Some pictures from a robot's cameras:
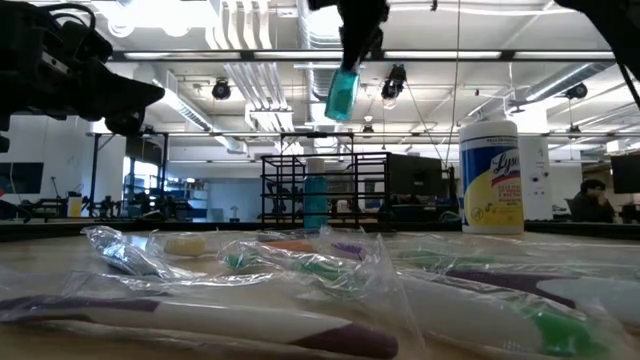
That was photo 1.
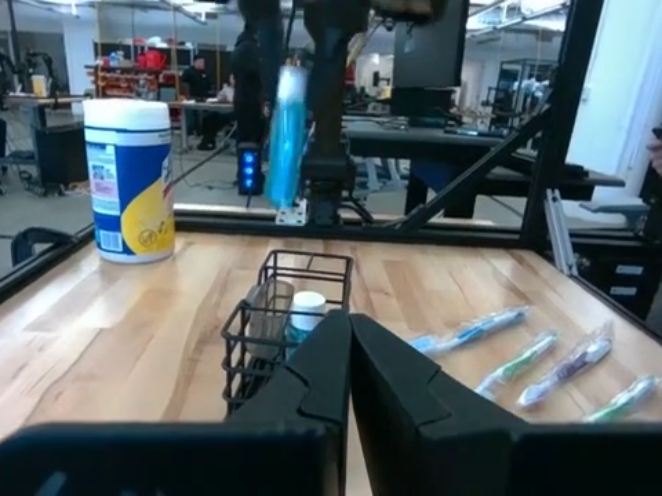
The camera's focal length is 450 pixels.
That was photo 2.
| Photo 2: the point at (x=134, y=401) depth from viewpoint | 0.36 m |
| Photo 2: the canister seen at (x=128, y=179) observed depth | 0.57 m |
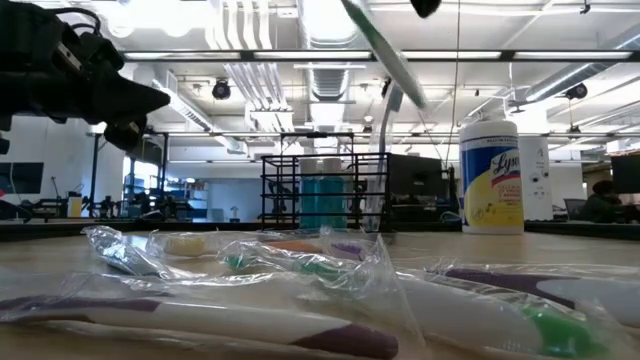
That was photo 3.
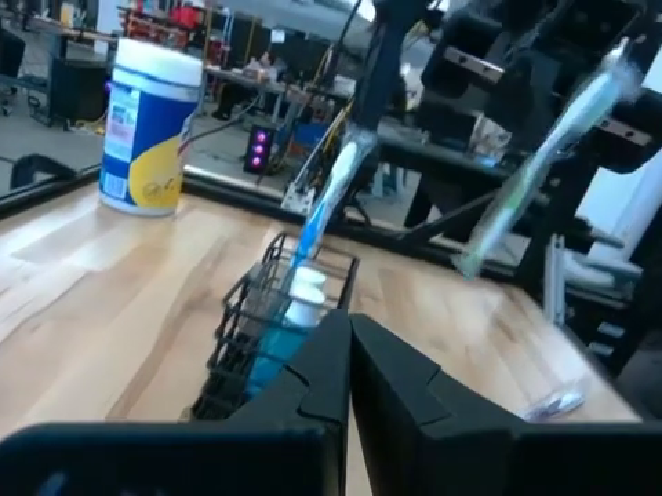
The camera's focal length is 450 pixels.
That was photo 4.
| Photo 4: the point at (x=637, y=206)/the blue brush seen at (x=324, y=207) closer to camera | The blue brush seen at (x=324, y=207) |
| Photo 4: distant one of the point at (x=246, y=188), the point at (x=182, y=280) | The point at (x=246, y=188) |
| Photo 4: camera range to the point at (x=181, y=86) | 0.56 m |
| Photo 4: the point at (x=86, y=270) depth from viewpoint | 0.44 m |
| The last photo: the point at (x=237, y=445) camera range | 0.03 m |
